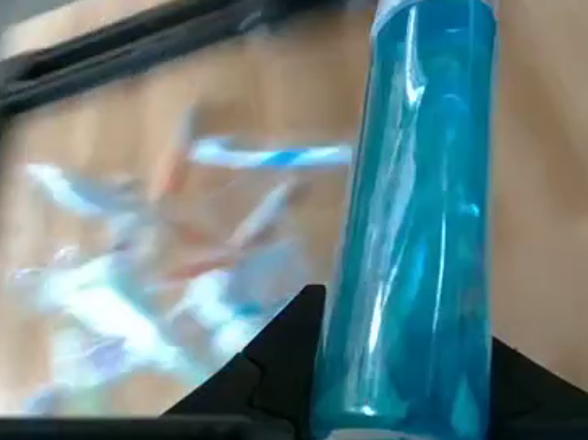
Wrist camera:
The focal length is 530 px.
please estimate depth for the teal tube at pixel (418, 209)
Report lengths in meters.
0.065m

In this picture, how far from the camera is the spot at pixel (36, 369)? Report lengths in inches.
16.4in

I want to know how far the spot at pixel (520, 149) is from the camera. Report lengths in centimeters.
37.3cm

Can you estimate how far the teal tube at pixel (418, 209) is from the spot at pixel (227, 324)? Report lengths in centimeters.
33.1cm

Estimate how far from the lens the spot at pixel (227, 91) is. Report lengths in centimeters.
51.2cm

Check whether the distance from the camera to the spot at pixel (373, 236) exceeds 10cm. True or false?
False

